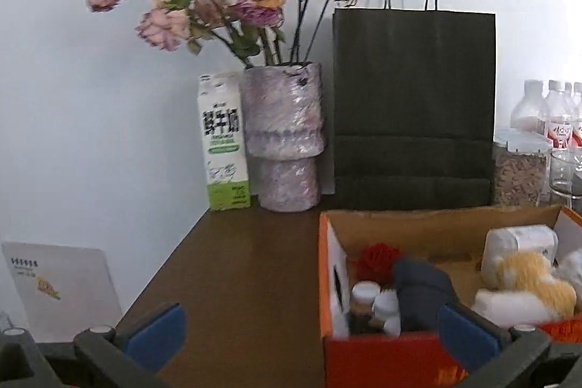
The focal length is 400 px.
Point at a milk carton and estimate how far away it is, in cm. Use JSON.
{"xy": [219, 106], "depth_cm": 62.1}
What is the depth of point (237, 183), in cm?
66.9
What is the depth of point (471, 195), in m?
0.609
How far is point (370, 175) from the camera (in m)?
0.621
